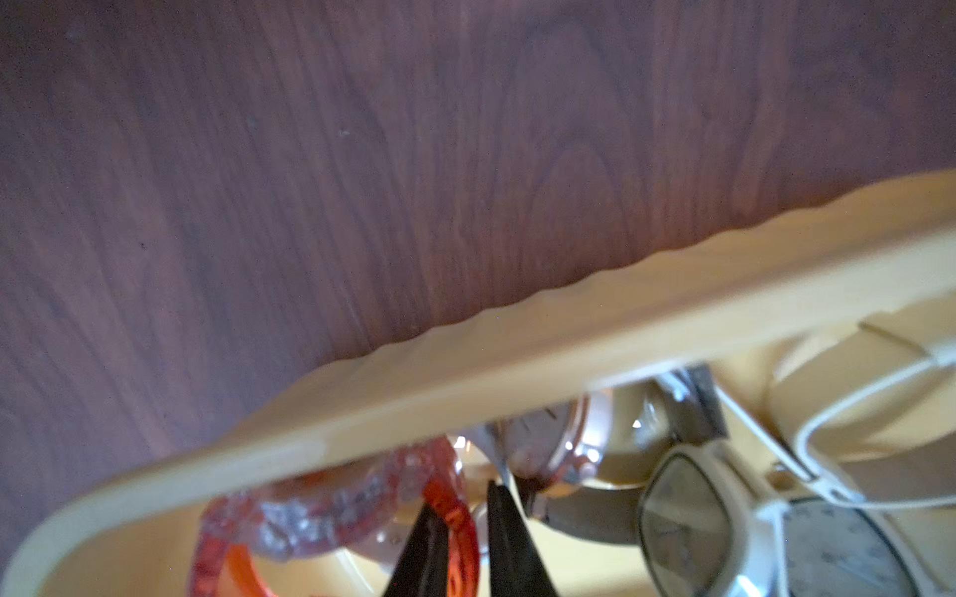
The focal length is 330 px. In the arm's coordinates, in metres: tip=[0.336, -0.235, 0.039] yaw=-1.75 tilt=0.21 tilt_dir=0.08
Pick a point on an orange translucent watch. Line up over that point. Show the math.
Orange translucent watch: at (454, 527)
Where the gripper would land: (472, 492)
Error right in the picture ≈ -0.003 m
Error up in the picture ≈ 0.001 m
Picture right, in the arm's axes = (cos(yaw), sin(yaw)) = (cos(-1.75), sin(-1.75)) = (-0.178, -0.984)
Picture up, in the arm's axes = (-sin(yaw), cos(yaw)) = (0.984, -0.178)
Move = error right × picture right + error up × picture up = -0.003 × (-0.178, -0.984) + 0.001 × (0.984, -0.178) = (0.002, 0.003) m
Target = tip + move = (0.336, -0.235) + (0.002, 0.003) = (0.338, -0.232) m
Length of the move = √(0.002² + 0.003²) = 0.004 m
Lined up to begin with (within 0.02 m)? 0.004 < 0.02, so yes
